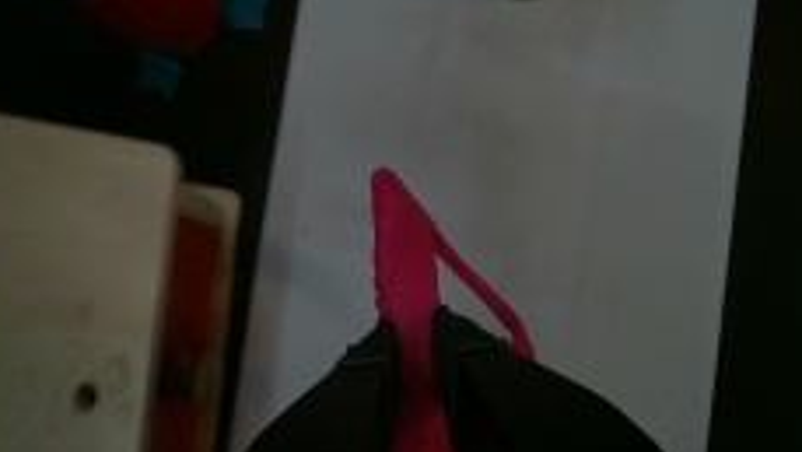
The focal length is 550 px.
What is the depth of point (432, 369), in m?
0.136
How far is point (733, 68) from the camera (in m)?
0.329
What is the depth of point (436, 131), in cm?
31.5
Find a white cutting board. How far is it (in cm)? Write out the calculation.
Pixel: (579, 145)
Opposite edges: (284, 112), (734, 180)
Span in pixels = sqrt((734 - 284)^2 + (180 - 112)^2) = 455 px
True span: about 26.8 cm
Depth = focal length * true span / span in pixels = 550 * 26.8 / 455 = 32.4 cm
